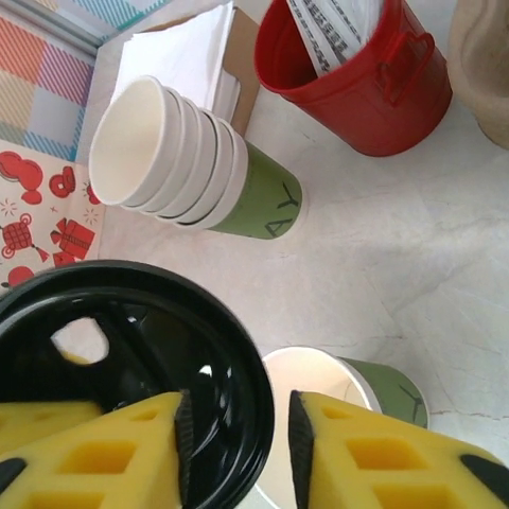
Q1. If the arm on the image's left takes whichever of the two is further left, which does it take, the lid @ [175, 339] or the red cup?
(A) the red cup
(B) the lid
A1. (B) the lid

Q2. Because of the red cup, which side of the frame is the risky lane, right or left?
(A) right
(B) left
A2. (A) right

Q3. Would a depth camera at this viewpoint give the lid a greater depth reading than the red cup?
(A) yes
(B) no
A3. (B) no

